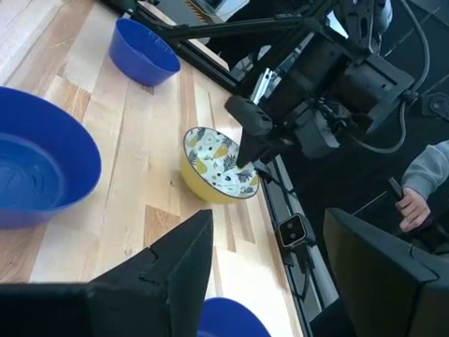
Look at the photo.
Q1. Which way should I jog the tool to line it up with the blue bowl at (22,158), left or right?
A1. Left

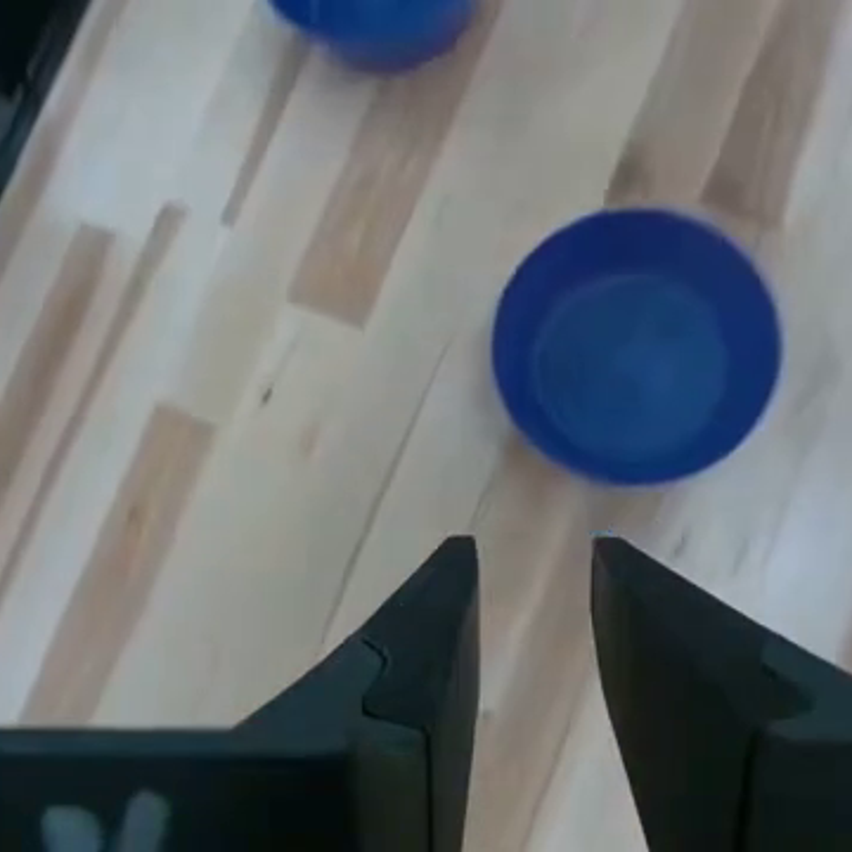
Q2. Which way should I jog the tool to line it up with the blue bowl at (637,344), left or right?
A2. Right

